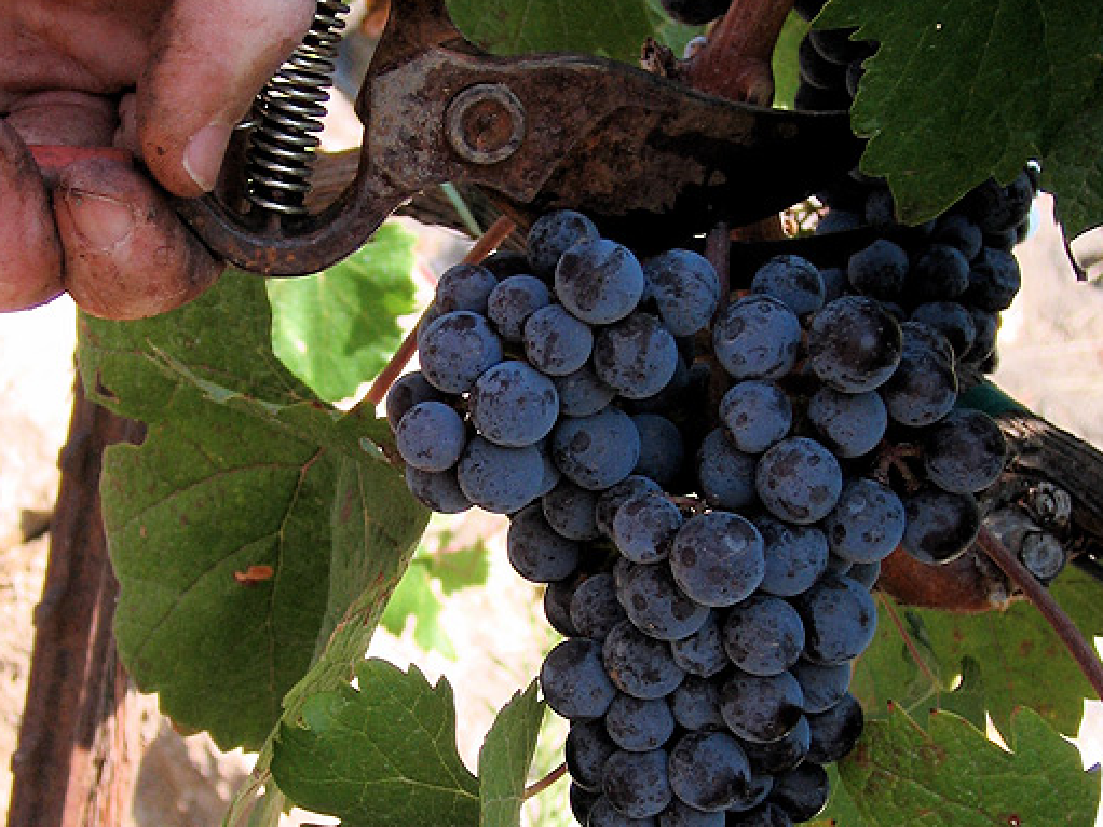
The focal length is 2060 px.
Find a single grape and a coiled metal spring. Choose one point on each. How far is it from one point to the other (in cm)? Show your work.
Single grape: at (717, 558), depth ≈ 27.4 cm
Coiled metal spring: at (301, 93), depth ≈ 33.0 cm
Gap in the image plane ≈ 9.0 cm
Depth gap = 33.0 − 27.4 = 5.6 cm
Straight-line distance = √(gap in the image plane² + depth gap²) = √(9.0² + 5.6²) = 10.6 cm
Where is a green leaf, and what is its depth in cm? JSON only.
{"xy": [240, 514], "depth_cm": 42.1}
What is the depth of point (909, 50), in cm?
30.1
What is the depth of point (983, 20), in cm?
30.0
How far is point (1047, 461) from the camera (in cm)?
34.8
